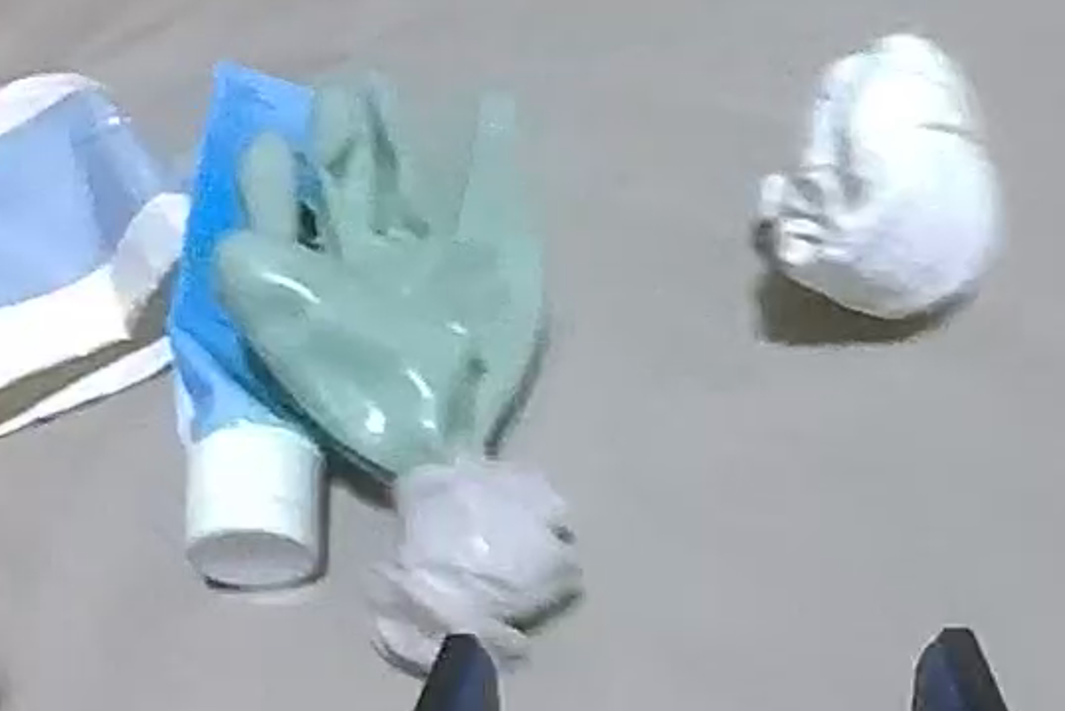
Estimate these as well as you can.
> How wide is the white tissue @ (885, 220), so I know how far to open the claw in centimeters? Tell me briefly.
Something like 4.3 cm.
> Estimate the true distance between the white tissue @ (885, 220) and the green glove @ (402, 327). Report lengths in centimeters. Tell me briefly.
9.1 cm
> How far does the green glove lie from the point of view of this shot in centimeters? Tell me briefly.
Depth: 21.9 cm.
